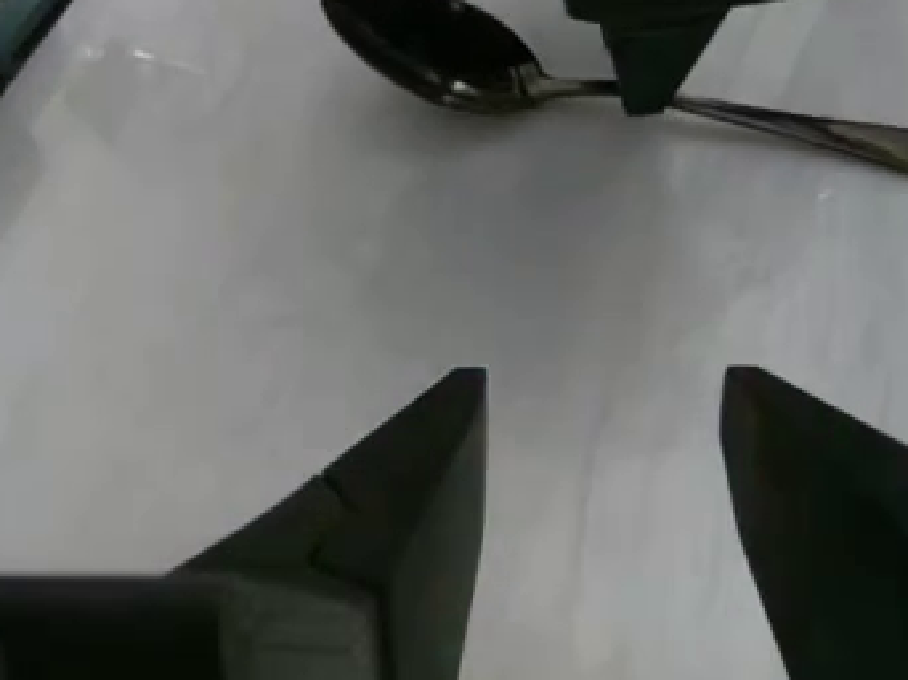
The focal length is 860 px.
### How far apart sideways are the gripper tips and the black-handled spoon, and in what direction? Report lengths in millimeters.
left: 31mm

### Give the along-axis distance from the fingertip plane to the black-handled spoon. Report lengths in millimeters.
around 149mm

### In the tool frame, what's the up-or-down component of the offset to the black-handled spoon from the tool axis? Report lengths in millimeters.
up: 24mm

